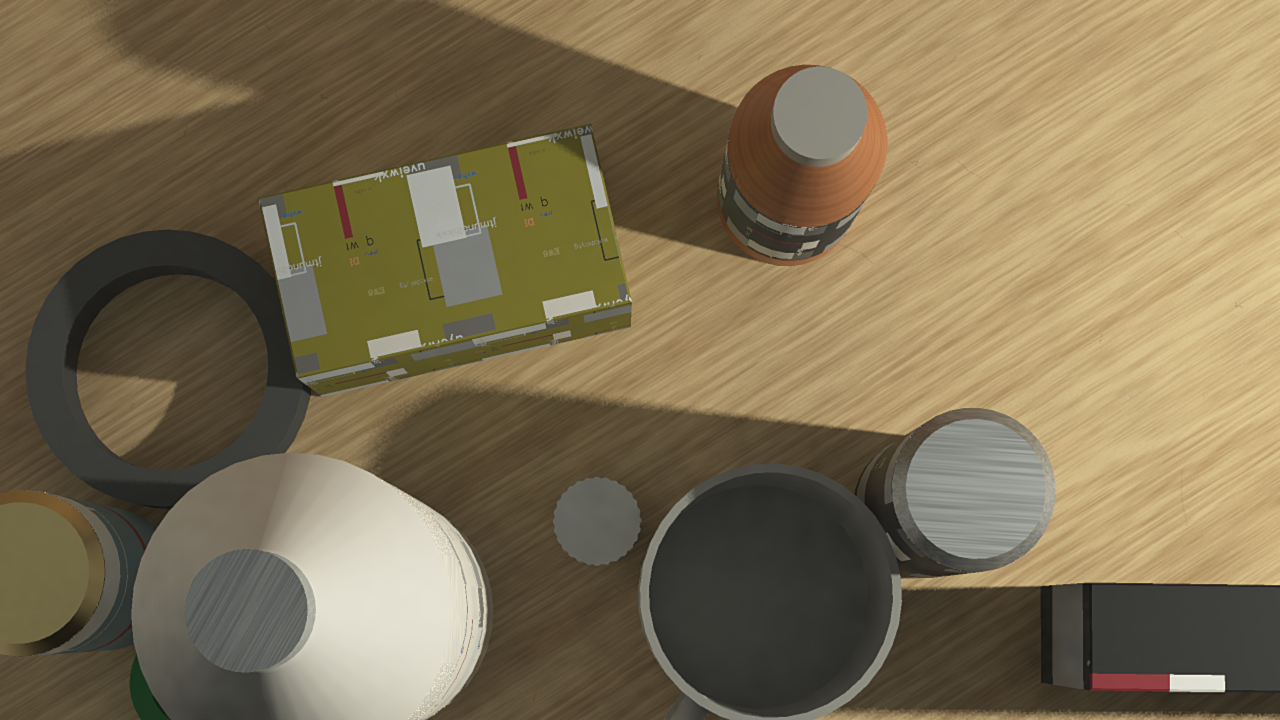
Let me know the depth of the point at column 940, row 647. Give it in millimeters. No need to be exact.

885 mm

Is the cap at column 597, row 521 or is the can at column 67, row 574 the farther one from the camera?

the cap

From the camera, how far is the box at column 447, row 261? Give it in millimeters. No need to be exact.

824 mm

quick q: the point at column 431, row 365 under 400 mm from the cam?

nope

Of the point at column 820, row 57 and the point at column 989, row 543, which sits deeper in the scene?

the point at column 820, row 57

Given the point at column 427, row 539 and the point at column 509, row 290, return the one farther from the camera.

the point at column 509, row 290

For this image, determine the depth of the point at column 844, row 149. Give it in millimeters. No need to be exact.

750 mm

